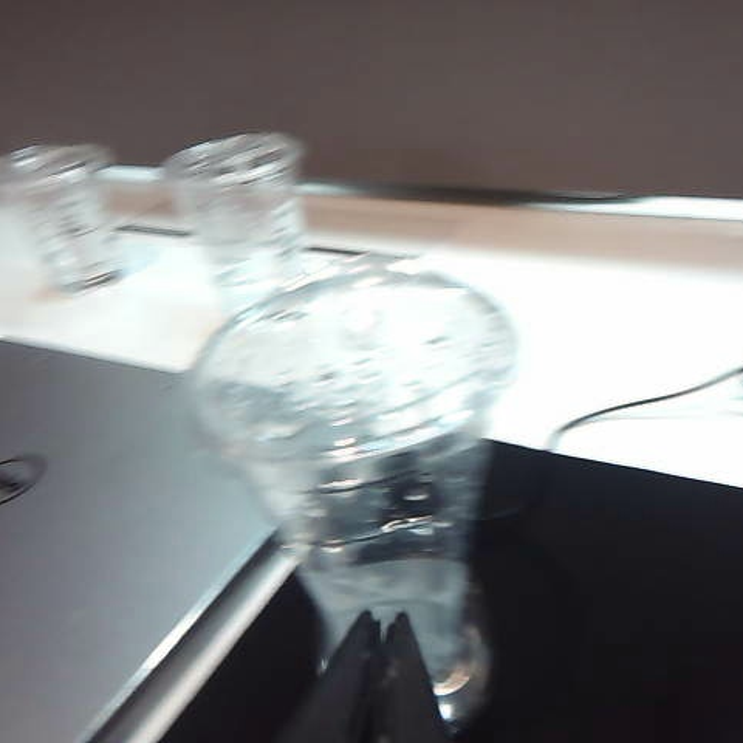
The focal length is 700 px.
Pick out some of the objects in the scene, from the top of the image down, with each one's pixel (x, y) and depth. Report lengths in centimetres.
1. clear glass cup: [237, 194]; 46.0 cm
2. clear glass cup: [355, 400]; 17.0 cm

